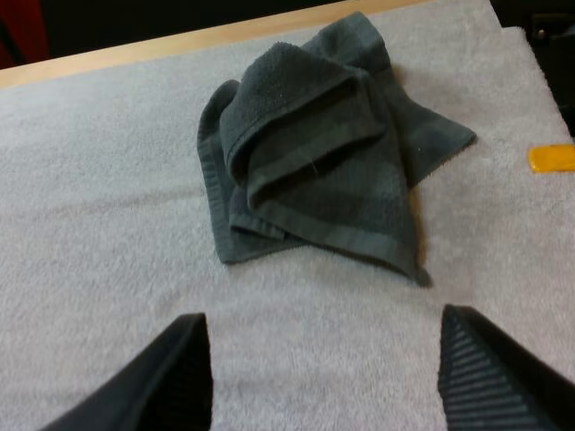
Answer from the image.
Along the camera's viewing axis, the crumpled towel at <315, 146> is forty-three centimetres out.
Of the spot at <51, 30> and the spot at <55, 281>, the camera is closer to the spot at <55, 281>.
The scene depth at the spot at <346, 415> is thirty-three centimetres.
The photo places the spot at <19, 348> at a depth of forty-three centimetres.
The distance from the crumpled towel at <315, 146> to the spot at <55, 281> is twenty-five centimetres.
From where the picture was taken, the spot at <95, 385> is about thirty-nine centimetres away.
